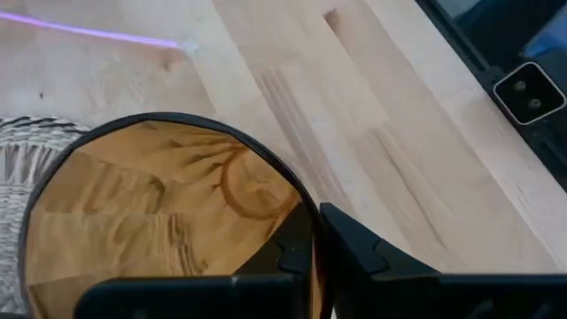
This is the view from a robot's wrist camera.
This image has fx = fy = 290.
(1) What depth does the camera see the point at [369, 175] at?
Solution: 0.25 metres
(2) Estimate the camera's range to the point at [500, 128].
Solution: 0.25 metres
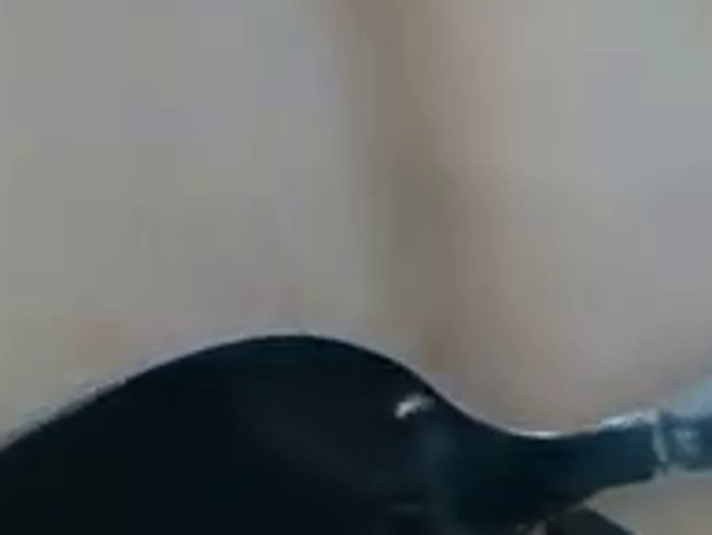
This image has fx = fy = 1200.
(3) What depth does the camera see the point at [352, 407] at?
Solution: 0.12 metres
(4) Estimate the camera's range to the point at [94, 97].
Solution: 0.13 metres
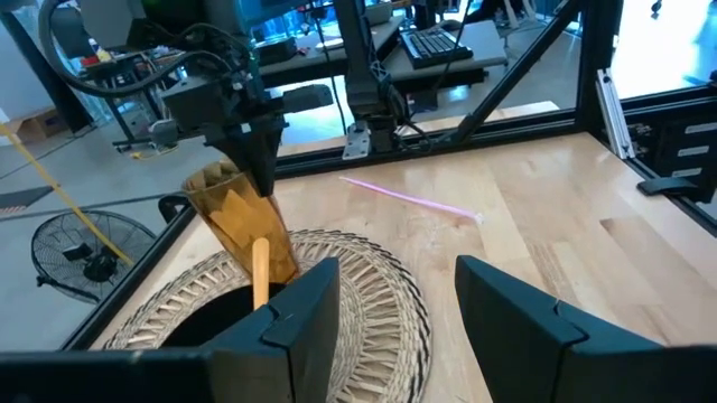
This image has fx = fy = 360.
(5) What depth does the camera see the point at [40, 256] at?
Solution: 1.59 metres
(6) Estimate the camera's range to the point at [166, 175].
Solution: 3.38 metres
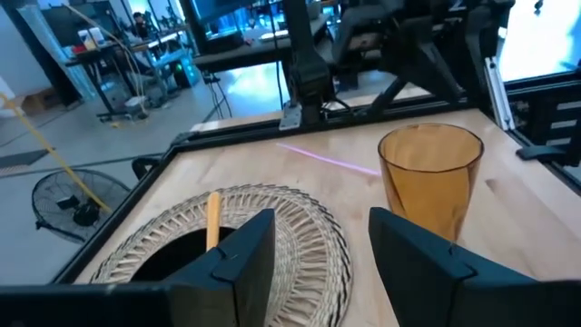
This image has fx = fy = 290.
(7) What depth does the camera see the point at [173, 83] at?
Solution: 4.91 metres
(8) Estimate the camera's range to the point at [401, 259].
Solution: 0.08 metres
